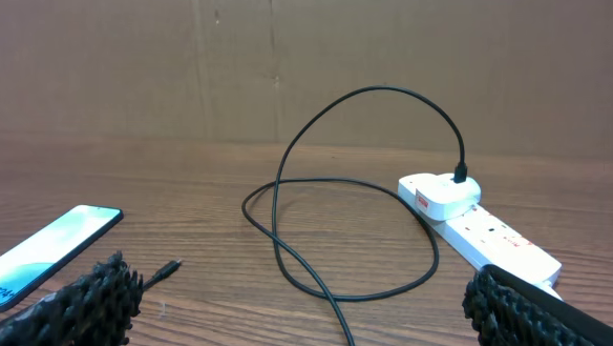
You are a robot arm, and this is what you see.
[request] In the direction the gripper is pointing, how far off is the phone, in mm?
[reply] For the fingertips to be even with the phone, the arm must advance 189 mm.
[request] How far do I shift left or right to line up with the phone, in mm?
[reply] With respect to the gripper tips, the lateral displacement of the phone is 304 mm to the left.
